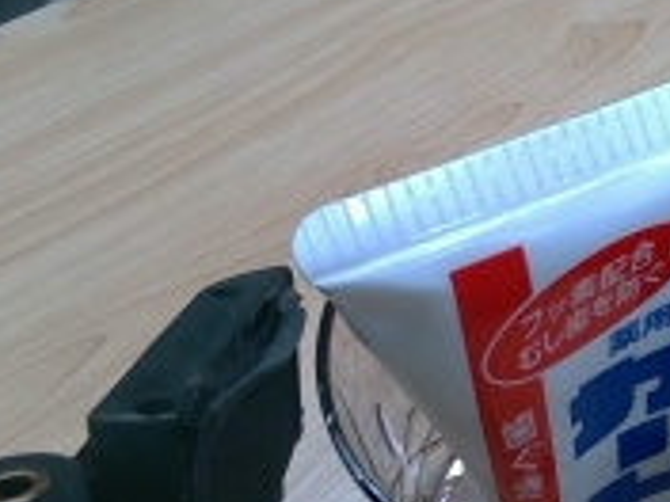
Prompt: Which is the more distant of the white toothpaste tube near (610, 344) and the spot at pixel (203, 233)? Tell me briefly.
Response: the spot at pixel (203, 233)

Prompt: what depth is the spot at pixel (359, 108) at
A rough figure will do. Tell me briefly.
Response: Somewhere near 309 mm.

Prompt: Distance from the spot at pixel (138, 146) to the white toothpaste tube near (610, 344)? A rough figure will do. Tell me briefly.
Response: Close to 266 mm.

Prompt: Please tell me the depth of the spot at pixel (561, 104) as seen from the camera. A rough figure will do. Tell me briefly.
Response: About 294 mm.

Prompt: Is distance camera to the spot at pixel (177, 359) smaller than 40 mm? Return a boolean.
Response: False

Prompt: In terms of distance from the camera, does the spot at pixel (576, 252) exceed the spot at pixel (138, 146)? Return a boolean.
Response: False

